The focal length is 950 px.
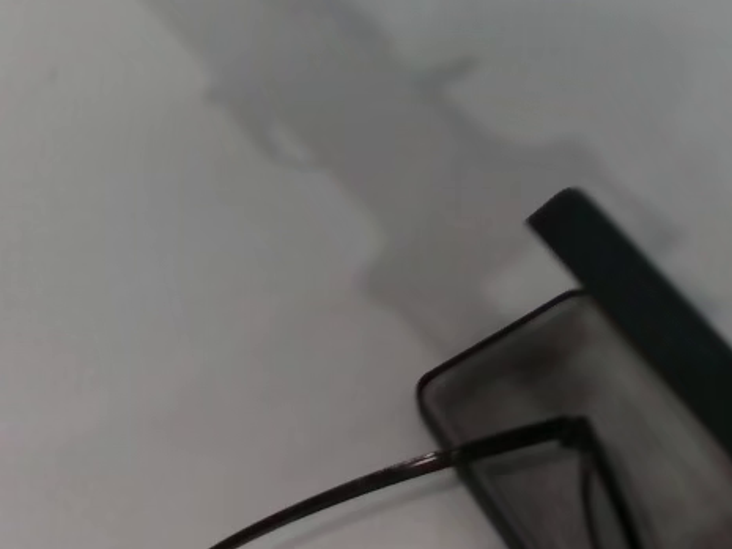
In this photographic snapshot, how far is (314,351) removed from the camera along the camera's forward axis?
307 millimetres

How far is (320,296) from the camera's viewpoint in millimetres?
317

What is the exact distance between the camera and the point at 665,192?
12.89 inches

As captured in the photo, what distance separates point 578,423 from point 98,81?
0.736 feet

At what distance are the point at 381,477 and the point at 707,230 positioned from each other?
0.454ft

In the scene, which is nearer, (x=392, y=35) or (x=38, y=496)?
(x=38, y=496)

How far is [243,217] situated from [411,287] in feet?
0.216

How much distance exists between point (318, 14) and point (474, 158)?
9.4 centimetres

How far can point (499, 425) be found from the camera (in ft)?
0.923

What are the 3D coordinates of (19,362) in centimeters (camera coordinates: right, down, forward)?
(-11.1, 2.8, 31.6)

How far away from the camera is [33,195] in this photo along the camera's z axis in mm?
348

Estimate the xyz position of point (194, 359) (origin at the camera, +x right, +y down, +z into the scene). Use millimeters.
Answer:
(-55, 27, 310)

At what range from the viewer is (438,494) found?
28.2 centimetres

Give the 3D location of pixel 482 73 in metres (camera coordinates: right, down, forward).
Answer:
(0.044, -0.077, 0.359)

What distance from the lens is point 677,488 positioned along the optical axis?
0.268 meters

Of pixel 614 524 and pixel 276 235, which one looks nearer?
pixel 614 524

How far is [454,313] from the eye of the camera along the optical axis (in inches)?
12.19

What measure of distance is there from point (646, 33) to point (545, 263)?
0.364ft

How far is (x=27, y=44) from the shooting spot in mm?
389

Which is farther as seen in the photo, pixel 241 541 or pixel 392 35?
pixel 392 35

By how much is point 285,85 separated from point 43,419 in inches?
5.84
